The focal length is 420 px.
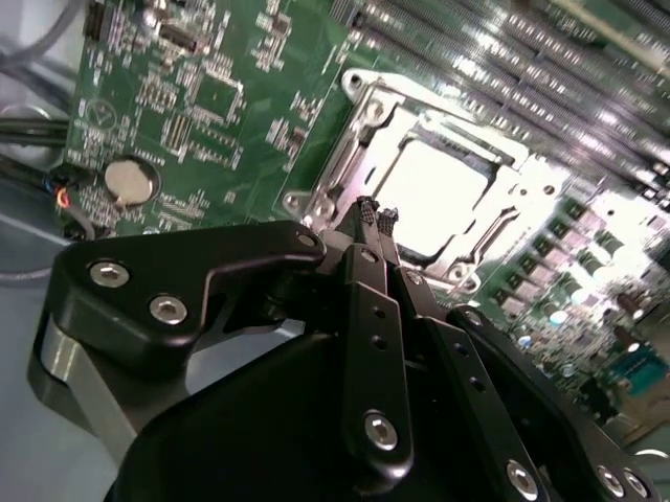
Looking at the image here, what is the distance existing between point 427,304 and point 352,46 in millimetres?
98

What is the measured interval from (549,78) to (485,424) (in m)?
0.132

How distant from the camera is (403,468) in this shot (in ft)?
0.201

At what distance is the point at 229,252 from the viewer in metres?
0.094

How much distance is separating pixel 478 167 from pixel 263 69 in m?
0.093

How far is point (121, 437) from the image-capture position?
64 mm

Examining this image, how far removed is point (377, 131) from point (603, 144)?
9.1 cm

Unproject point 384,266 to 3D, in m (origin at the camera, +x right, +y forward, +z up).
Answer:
(0.015, 0.123, -0.005)

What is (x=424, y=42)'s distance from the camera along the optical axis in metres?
0.146

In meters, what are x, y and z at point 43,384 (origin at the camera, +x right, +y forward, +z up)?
(-0.056, 0.079, -0.026)

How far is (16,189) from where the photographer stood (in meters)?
0.197

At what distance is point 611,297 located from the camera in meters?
0.203

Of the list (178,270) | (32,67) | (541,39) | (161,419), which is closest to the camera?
(161,419)

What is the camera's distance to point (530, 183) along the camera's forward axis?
17.0cm

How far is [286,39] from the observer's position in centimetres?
15.0

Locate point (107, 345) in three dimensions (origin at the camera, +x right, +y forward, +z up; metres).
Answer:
(-0.038, 0.069, -0.016)

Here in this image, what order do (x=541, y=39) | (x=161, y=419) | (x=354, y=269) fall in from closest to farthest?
(x=161, y=419) → (x=354, y=269) → (x=541, y=39)

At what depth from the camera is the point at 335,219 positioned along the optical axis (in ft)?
0.583

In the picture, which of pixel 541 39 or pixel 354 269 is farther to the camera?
pixel 541 39

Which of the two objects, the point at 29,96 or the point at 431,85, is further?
the point at 29,96

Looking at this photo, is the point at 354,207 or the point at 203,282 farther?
the point at 354,207

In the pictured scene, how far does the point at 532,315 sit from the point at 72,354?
0.202 m

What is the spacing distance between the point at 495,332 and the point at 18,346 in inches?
6.26
